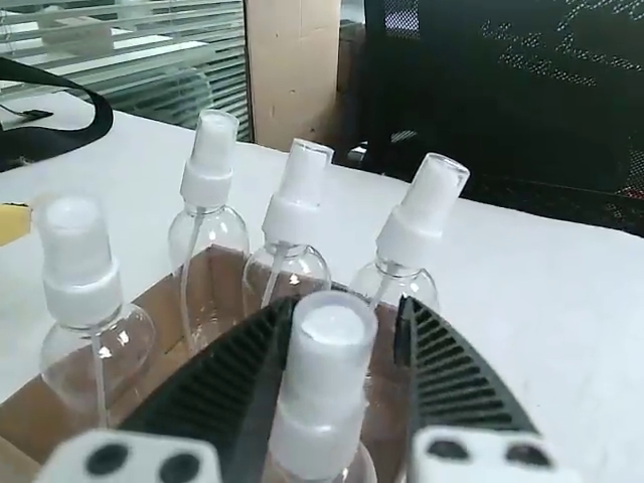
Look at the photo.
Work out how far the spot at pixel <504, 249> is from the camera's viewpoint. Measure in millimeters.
436 mm
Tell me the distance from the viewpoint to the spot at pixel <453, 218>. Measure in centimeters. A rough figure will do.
48 cm
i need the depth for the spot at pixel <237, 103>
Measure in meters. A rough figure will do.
1.16 m
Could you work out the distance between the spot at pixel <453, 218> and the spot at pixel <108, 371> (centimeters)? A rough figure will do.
38 cm
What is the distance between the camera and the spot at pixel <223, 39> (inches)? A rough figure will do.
42 in
